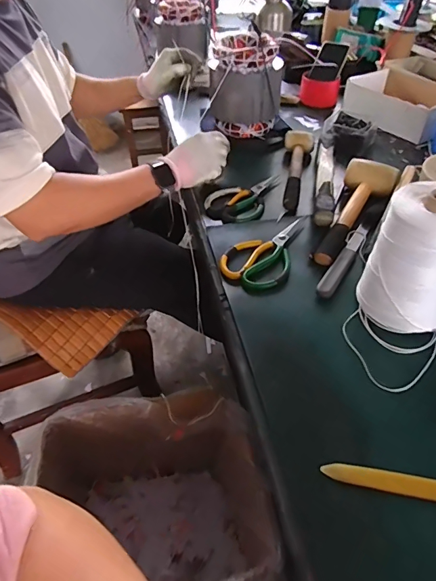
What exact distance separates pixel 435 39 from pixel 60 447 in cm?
160.4

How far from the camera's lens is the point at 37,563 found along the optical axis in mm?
239

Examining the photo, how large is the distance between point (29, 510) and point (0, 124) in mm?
542

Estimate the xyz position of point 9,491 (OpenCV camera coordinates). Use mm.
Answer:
(-133, 128, 263)

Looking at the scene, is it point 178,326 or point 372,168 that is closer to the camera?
point 372,168

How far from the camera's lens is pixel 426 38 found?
136.7 centimetres

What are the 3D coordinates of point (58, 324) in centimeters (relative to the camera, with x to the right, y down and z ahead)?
(-33.5, 7.0, 87.2)

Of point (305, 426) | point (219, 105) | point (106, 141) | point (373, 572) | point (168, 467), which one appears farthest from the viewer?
point (106, 141)

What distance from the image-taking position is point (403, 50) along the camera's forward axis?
1298 mm

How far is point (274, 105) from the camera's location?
2.947 ft

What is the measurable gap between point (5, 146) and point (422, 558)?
27.38 inches

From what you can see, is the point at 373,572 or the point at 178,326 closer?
the point at 373,572

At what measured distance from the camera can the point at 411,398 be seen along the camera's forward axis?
18.51 inches

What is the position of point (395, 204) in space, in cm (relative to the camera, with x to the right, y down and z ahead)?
(20.3, -9.9, 47.5)

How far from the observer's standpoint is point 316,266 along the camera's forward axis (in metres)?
0.65

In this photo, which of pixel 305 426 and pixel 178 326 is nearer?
pixel 305 426

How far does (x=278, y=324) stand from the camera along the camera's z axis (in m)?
0.55

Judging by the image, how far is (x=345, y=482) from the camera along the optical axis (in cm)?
39.3

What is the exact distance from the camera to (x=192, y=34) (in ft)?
4.12

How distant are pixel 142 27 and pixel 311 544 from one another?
229.6 centimetres

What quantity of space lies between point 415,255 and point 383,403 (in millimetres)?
171

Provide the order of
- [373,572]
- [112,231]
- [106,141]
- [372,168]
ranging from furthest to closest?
[106,141]
[112,231]
[372,168]
[373,572]

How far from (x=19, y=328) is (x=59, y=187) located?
1.124 ft
